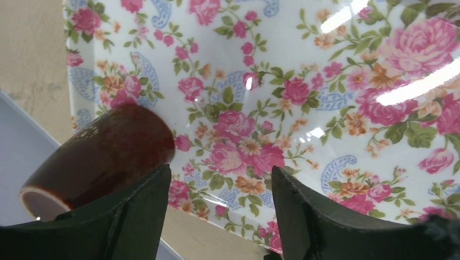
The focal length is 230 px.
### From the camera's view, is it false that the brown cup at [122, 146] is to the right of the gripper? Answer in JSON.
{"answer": "yes"}

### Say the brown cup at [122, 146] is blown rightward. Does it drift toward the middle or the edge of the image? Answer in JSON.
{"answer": "the middle"}

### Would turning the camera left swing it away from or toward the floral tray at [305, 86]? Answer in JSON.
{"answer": "away from"}

